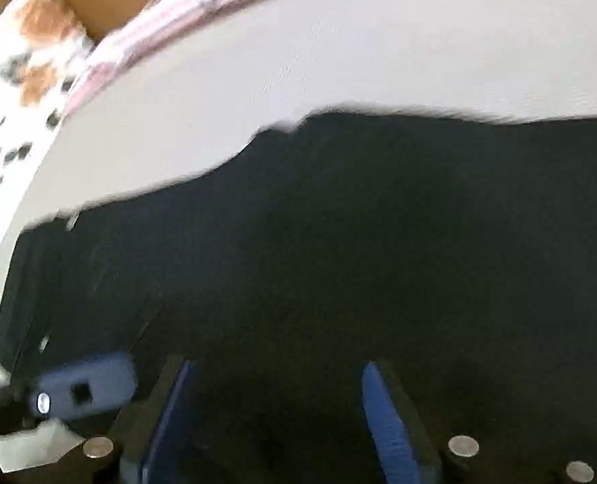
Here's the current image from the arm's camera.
(1) I'd like the distance from the camera to the pants near (414, 261). Reply in plain English.
Solution: Maybe 19.4 centimeters.
(2) I'd like the distance from the camera to pixel (563, 446). Reply in plain English.
Solution: Maybe 12.1 centimeters.
(3) I'd like the distance from the camera to pixel (21, 103). Reply in plain English.
Solution: Maybe 74.4 centimeters.
